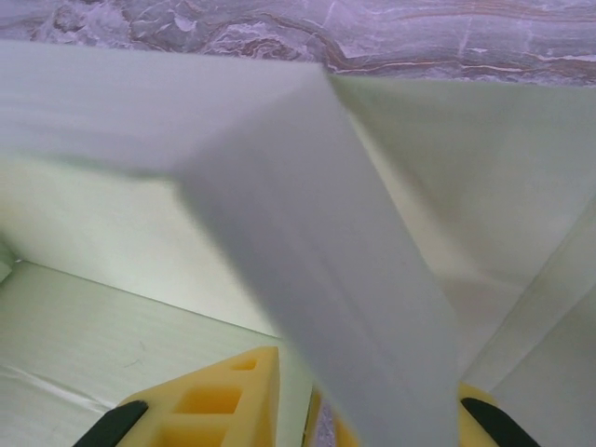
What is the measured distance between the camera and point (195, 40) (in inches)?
12.34

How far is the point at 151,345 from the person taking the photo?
126mm

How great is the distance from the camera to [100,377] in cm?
12.0

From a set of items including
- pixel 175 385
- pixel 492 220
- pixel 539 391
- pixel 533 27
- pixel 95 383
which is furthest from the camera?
pixel 533 27

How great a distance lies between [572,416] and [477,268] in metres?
0.076

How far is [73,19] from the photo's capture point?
36.6 cm

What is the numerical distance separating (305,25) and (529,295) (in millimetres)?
249

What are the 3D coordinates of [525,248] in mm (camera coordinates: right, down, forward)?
(122, 13, 194)

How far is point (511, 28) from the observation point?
246mm

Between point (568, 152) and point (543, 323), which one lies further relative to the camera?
point (568, 152)

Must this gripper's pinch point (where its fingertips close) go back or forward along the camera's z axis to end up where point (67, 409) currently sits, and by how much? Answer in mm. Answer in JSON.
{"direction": "forward", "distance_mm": 23}

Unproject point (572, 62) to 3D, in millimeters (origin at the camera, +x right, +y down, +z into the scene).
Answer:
(172, -101, 226)

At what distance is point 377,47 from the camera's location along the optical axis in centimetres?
26.6

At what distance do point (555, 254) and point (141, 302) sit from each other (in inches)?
7.95

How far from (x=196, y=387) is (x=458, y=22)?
0.948 feet

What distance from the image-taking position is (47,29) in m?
0.371

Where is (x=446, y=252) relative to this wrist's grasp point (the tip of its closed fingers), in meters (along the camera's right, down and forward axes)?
(0.081, -0.019, 0.108)

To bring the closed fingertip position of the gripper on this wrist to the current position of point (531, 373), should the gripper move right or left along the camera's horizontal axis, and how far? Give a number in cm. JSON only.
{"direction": "right", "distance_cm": 11.1}

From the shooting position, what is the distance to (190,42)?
314mm

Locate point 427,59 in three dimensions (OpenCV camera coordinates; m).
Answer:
(0.090, -0.115, 0.252)

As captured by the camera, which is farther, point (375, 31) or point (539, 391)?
point (375, 31)

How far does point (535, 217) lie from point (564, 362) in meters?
0.075

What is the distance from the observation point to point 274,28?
0.297m

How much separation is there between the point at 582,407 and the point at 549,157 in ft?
0.428

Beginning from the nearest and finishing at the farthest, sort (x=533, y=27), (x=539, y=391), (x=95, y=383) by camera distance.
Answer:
(x=95, y=383) < (x=539, y=391) < (x=533, y=27)

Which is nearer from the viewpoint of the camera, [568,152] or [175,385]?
[175,385]

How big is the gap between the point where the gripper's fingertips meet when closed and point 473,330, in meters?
0.130
